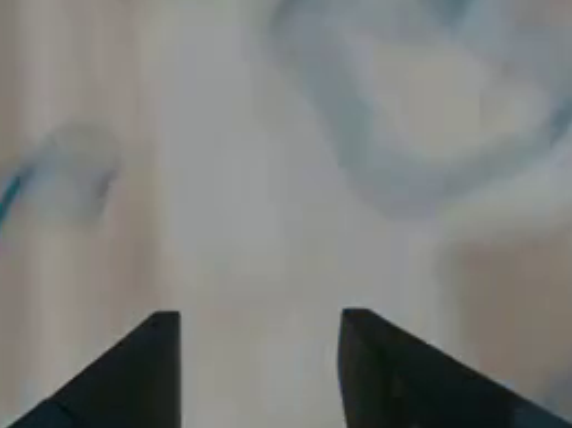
The actual distance between pixel 98,418 and pixel 232,420 is close to 160mm.
The image puts pixel 425,162 at a depth of 249mm.
The distance from the camera to pixel 531,100 is 256mm.
The distance from the camera to pixel 325,173 comes out to 250mm.
